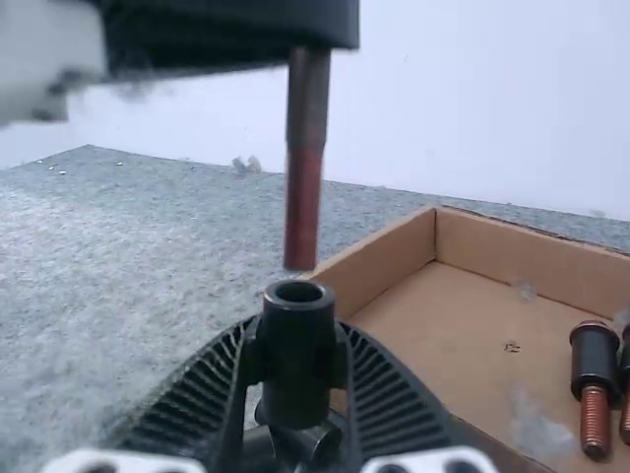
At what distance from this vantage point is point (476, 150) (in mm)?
404

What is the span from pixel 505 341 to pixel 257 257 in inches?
7.05

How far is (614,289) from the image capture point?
9.24 inches

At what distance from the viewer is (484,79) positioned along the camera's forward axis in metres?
0.379

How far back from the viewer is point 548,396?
0.202 m

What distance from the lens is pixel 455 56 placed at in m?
0.384

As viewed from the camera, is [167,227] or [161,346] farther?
[167,227]

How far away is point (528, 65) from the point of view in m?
0.361

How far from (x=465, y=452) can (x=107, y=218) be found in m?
0.403

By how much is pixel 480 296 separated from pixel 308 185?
0.208m

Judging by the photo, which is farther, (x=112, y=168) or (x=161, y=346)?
(x=112, y=168)

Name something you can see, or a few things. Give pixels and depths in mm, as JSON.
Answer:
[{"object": "sleeve", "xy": [294, 305], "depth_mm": 110}]

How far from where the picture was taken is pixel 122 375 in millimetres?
226

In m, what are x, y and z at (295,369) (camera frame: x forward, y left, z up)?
(0.113, 0.007, -0.034)

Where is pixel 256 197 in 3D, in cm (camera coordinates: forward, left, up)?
(44.4, 6.8, 4.0)

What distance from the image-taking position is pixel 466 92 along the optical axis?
390 millimetres

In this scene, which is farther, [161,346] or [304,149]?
[161,346]
